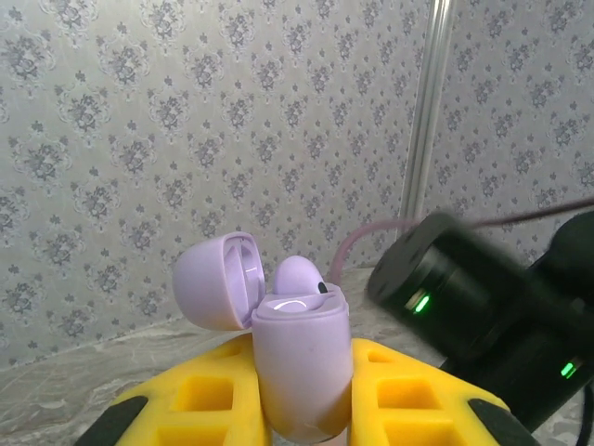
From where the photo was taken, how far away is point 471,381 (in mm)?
207

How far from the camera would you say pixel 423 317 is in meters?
0.190

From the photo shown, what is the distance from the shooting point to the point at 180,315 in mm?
687

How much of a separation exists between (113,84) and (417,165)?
696 millimetres

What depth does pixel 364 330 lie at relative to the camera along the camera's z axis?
0.657 meters

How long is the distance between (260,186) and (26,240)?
14.86 inches

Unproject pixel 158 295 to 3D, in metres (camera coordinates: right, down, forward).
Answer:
(-0.256, 0.129, 0.648)

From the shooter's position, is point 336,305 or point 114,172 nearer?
point 336,305

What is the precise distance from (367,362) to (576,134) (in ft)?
2.564

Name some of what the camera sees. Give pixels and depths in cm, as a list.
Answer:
- charging case (302, 358): 6.6 cm

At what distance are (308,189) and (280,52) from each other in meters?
0.269

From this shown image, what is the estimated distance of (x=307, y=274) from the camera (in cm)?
9.3

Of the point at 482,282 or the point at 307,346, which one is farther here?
the point at 482,282

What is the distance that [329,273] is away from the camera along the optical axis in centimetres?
87.2

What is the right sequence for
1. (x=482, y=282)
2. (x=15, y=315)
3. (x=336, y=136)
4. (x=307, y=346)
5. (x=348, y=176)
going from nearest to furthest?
(x=307, y=346), (x=482, y=282), (x=15, y=315), (x=336, y=136), (x=348, y=176)

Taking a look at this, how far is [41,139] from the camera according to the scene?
485 millimetres

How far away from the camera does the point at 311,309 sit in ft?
0.249

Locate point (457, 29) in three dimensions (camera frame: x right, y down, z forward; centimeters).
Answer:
(34.7, -43.2, 80.3)
